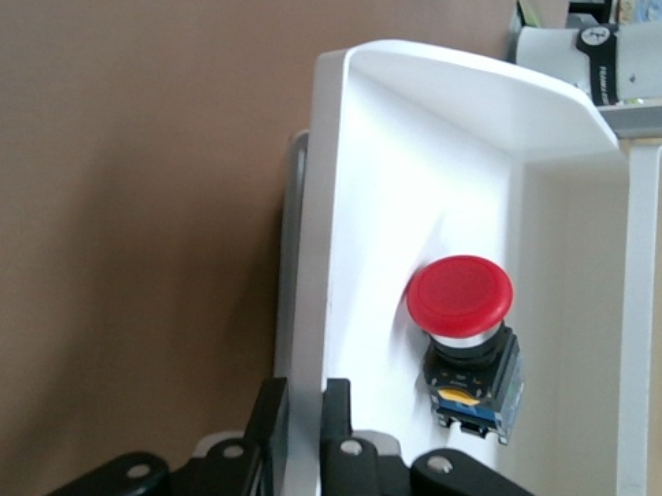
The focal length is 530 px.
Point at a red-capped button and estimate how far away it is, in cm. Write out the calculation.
Pixel: (461, 295)
Edge pixels: (406, 296), (512, 296)
Size in the image = 512 - 406 = 106 px
Actual size ≈ 4.4 cm
Depth = focal length × actual size / size in the image = 530 × 4.4 / 106 = 22.0 cm
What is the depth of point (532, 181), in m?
0.312
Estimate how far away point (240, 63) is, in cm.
33.1
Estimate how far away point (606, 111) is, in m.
0.261
